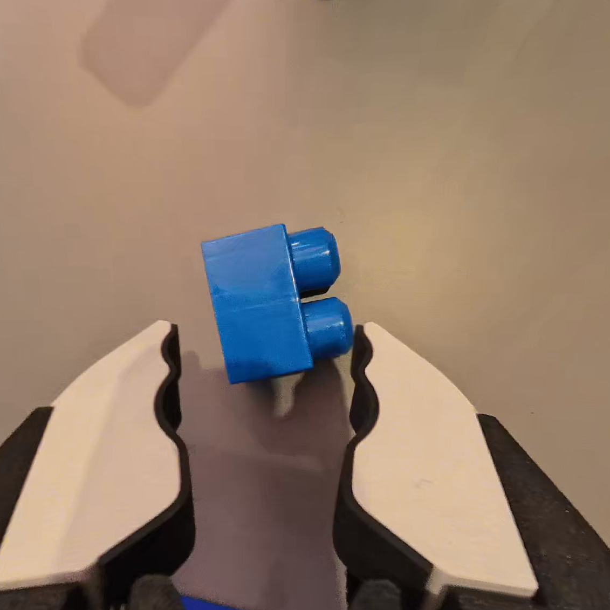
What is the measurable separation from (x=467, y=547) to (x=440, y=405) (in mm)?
35

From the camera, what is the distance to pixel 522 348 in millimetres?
216

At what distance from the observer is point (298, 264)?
0.19 m

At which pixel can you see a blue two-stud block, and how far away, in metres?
(258, 311), 0.186 metres

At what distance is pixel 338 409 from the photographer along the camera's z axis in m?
0.22

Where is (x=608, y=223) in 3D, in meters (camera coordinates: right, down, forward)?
(0.138, -0.035, 0.218)

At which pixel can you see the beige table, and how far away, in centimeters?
(538, 171), 22.0 centimeters

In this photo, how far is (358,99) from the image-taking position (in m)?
0.22

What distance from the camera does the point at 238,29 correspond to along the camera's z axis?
0.745 ft

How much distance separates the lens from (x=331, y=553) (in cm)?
21.1

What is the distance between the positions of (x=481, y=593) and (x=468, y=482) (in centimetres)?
2.0

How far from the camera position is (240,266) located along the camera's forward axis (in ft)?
0.61

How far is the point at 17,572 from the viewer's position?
0.05 metres

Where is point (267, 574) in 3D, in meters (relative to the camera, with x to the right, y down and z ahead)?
(-0.020, 0.142, 0.211)

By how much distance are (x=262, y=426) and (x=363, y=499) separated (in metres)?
0.15
